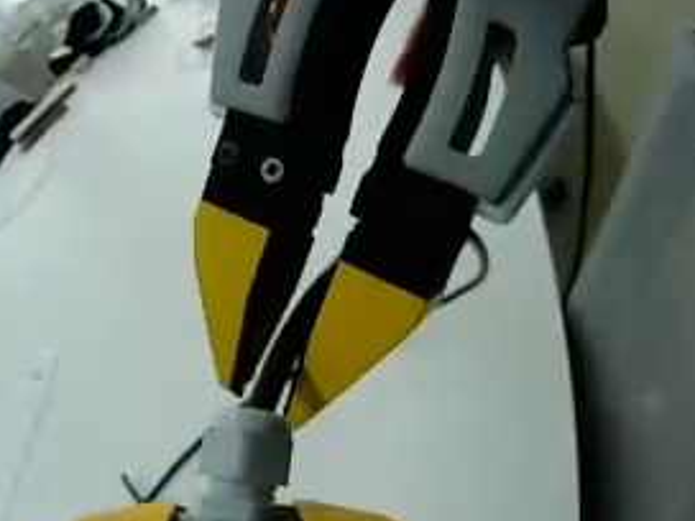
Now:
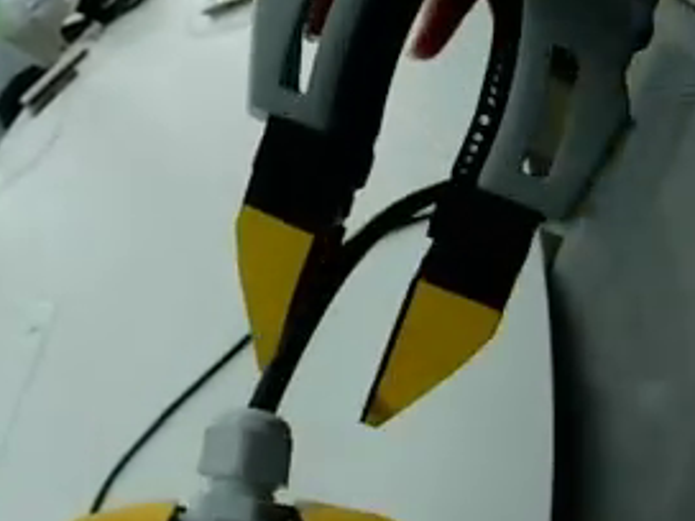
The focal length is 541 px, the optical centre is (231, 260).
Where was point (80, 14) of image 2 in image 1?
[68, 47]
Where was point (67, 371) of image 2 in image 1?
[75, 415]
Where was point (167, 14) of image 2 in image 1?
[156, 46]
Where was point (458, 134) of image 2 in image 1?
hidden
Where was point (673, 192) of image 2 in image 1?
[688, 222]
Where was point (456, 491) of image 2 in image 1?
out of view
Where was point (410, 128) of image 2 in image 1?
hidden
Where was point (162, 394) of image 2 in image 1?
[175, 438]
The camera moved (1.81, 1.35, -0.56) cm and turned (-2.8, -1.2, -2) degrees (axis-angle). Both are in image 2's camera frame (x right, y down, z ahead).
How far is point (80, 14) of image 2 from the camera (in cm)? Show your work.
Match in image 1: (68, 47)
Lens distortion: too large to triangulate
Estimated depth ≈ 140.3 cm
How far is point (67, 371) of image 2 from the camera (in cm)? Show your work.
Match in image 1: (75, 415)
Lens distortion: too large to triangulate
Estimated depth ≈ 58.8 cm
